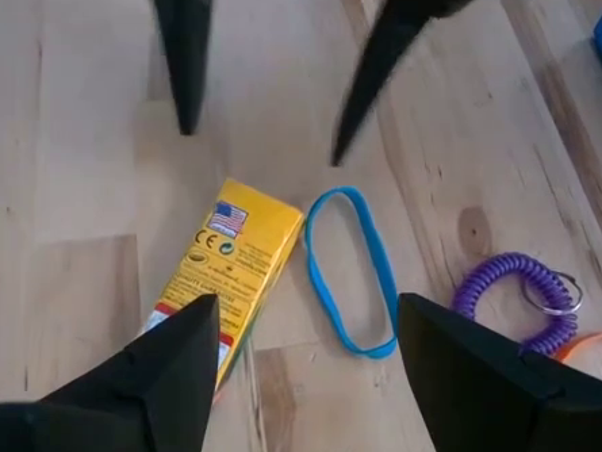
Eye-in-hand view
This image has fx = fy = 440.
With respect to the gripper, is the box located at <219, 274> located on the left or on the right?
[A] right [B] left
B
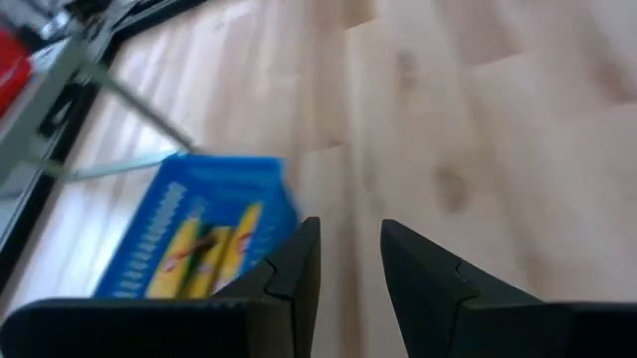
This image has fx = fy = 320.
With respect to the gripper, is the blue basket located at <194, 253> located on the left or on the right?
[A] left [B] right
A
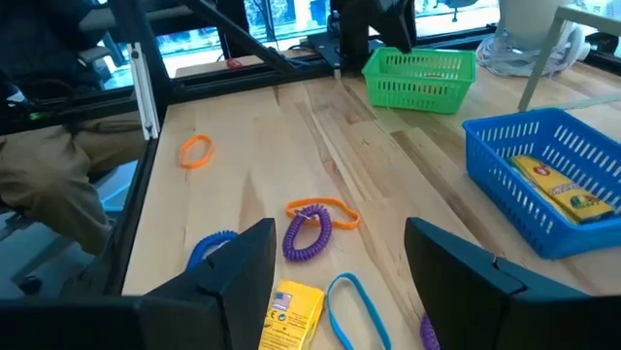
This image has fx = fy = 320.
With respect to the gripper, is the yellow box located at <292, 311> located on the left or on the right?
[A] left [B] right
A
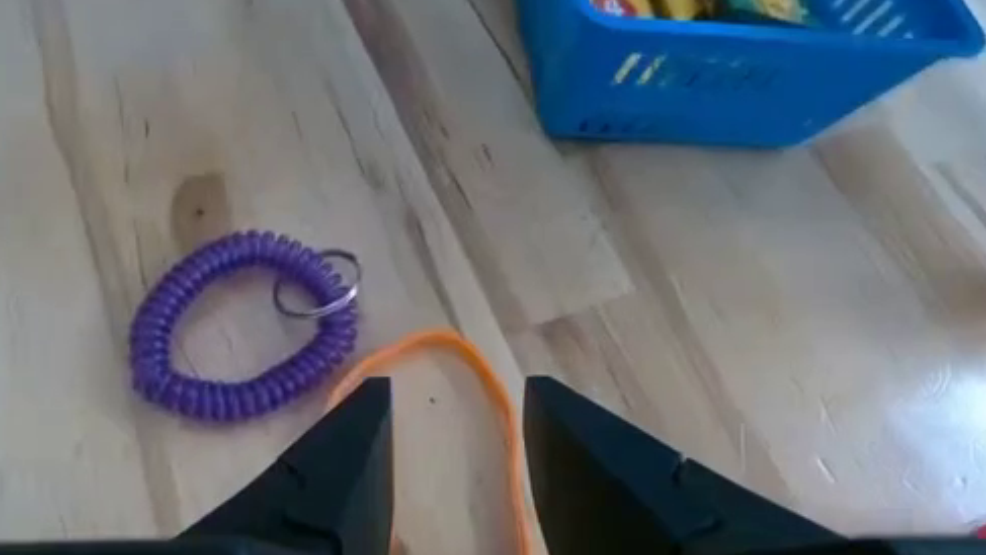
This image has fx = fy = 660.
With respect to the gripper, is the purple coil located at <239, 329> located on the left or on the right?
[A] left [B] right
A
